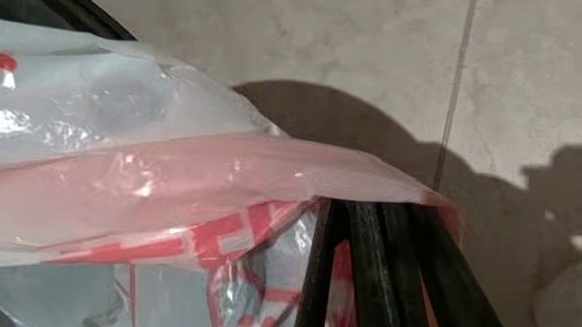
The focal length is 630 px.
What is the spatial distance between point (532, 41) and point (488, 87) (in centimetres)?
3.5

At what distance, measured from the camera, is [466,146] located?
1.200ft

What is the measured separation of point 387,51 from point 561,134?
11.5 centimetres

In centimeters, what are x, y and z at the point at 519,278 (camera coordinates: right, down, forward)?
(12.9, 6.5, 34.3)

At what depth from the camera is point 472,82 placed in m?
0.369

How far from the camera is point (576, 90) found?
0.345 meters

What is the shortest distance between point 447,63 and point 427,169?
0.064 metres

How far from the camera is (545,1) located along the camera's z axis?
359mm

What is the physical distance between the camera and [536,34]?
359 mm

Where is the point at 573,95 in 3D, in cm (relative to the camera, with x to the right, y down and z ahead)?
(15.8, -3.8, 34.6)

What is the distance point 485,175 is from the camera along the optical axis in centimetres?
35.9

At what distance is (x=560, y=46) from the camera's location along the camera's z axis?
1.156 feet

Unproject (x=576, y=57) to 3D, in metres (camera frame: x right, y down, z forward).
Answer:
(0.160, -0.059, 0.348)

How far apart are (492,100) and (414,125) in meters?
0.048

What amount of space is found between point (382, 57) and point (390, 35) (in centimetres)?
1.4

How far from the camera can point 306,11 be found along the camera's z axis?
0.415m

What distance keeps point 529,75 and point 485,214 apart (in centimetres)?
8.3

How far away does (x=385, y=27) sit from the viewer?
1.295 feet
